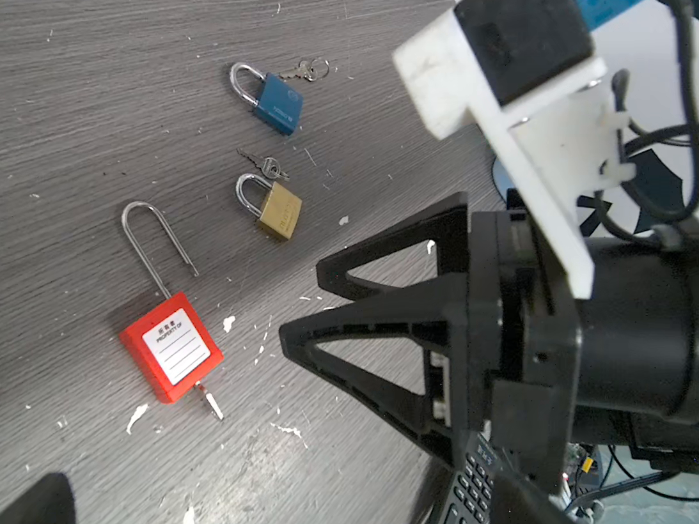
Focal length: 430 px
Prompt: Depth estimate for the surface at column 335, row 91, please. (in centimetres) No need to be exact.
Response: I'd say 40 centimetres.

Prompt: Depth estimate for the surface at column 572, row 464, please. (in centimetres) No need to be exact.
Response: I'd say 48 centimetres.

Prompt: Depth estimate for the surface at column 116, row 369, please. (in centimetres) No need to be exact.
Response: I'd say 22 centimetres.

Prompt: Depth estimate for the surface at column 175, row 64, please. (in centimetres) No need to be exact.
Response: I'd say 29 centimetres.

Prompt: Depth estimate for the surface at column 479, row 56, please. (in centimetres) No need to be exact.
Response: I'd say 13 centimetres.

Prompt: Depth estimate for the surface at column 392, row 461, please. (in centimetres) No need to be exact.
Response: I'd say 33 centimetres.

